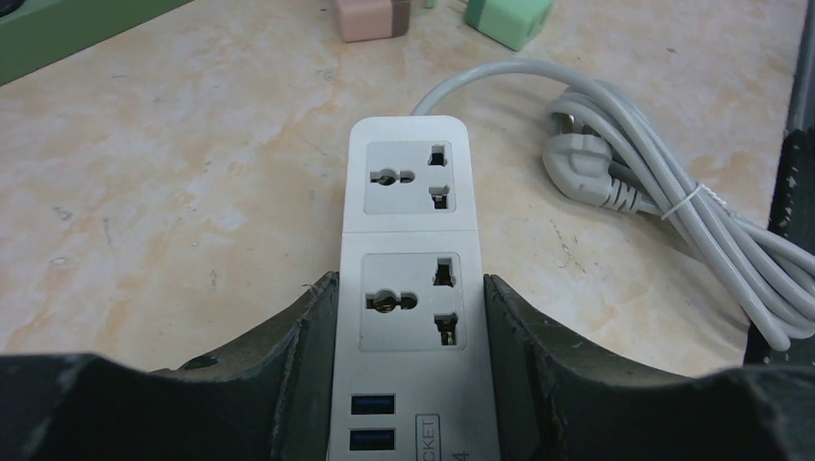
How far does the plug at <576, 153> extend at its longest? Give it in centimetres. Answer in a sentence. The longest measurement of the plug at <576, 153> is around 5 cm.
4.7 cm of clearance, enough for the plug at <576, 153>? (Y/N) Y.
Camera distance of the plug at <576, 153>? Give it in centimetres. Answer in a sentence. The plug at <576, 153> appears at a camera distance of 21 cm.
